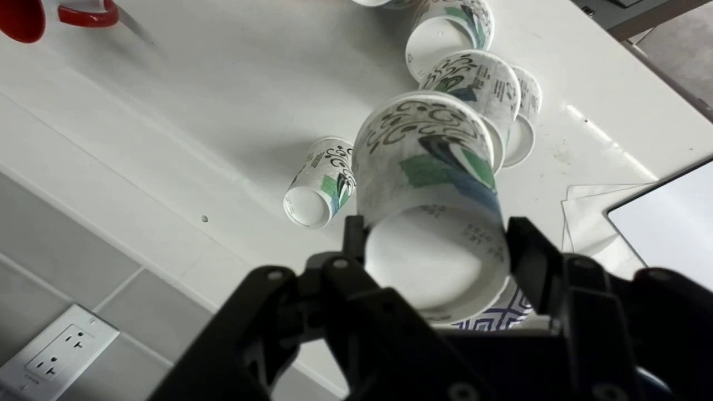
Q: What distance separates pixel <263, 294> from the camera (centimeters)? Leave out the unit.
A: 10.8
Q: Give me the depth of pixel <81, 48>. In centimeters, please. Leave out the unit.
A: 57.9
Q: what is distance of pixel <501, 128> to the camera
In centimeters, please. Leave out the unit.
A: 26.4
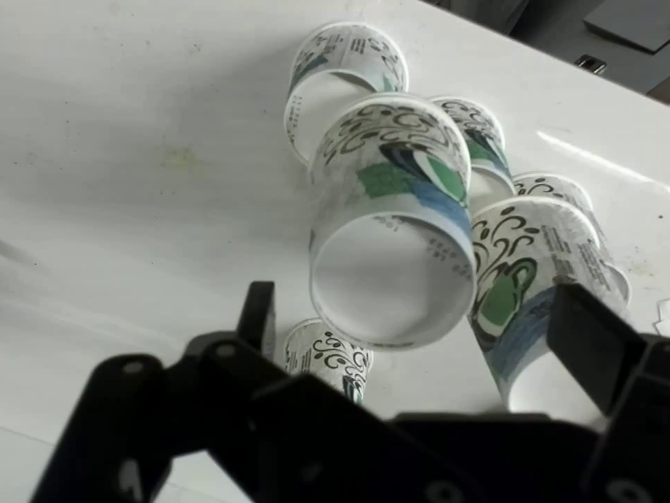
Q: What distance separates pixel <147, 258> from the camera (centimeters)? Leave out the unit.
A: 46.6
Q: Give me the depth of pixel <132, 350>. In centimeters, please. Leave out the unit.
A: 52.3
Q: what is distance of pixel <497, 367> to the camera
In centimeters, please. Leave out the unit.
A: 23.6
